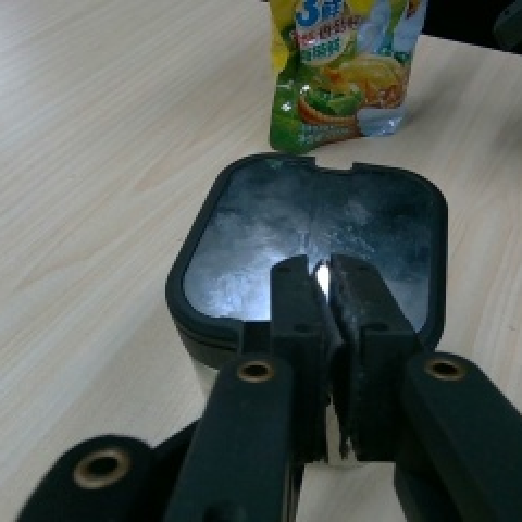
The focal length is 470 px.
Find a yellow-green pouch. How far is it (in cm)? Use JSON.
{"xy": [344, 70], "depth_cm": 27.2}
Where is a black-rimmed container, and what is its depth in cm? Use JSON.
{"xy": [316, 233], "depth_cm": 13.7}
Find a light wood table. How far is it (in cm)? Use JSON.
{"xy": [18, 218], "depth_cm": 26.6}
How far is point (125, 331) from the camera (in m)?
0.219
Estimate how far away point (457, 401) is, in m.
0.063
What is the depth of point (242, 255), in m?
0.133
